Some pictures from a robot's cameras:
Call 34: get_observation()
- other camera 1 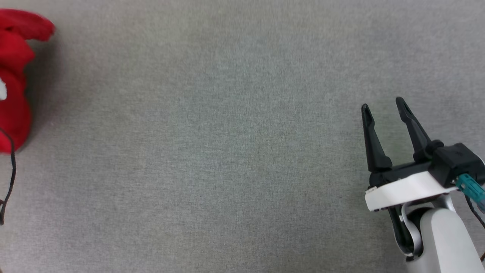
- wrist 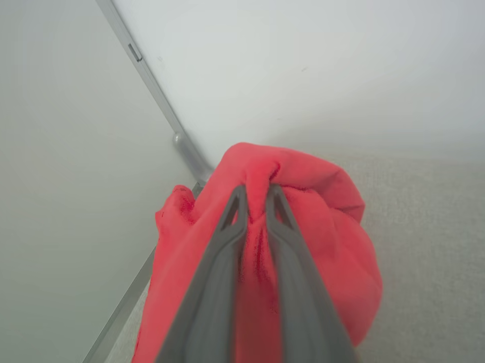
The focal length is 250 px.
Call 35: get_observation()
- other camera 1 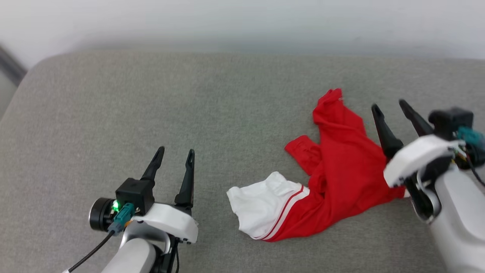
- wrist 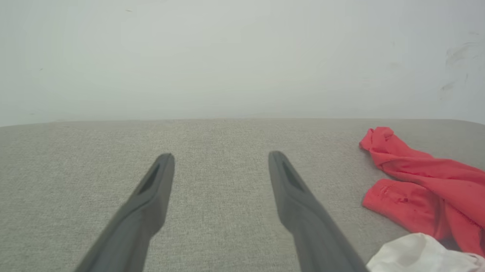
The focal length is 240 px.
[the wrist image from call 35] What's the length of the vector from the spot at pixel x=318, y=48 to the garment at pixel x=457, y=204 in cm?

45.1 cm

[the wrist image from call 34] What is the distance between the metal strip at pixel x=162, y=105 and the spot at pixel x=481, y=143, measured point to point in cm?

65.0 cm

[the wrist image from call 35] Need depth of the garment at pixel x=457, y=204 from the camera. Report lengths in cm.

22.2 cm

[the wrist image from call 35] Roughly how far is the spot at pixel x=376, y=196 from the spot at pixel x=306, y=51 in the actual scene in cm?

41.8 cm

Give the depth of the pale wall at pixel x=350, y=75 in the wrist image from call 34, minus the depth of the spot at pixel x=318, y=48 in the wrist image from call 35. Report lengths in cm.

-18.7 cm

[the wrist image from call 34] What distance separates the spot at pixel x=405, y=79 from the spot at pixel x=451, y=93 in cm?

7.1 cm

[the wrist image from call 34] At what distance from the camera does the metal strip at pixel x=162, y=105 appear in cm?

60.1 cm

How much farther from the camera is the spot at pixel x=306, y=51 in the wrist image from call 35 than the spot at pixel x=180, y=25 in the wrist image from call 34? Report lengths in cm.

11.2 cm

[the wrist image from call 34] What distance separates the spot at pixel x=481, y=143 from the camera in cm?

36.8 cm

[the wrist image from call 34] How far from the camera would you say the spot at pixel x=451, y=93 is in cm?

33.8 cm

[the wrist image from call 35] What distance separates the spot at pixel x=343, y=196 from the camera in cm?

27.3 cm

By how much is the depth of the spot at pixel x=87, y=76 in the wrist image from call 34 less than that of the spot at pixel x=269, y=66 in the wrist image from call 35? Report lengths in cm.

13.7 cm

